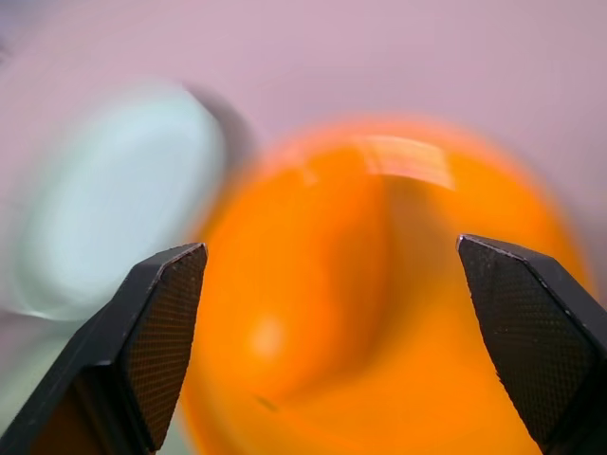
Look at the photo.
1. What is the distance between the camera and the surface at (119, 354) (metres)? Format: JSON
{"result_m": 0.058}
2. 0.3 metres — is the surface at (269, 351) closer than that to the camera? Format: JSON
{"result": true}
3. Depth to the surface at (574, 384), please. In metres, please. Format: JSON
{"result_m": 0.062}
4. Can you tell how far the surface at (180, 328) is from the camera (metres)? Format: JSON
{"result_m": 0.081}
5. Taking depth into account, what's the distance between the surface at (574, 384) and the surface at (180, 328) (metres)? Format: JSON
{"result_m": 0.074}
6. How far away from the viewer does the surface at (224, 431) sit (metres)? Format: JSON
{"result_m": 0.179}
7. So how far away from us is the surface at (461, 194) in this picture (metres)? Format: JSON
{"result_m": 0.188}
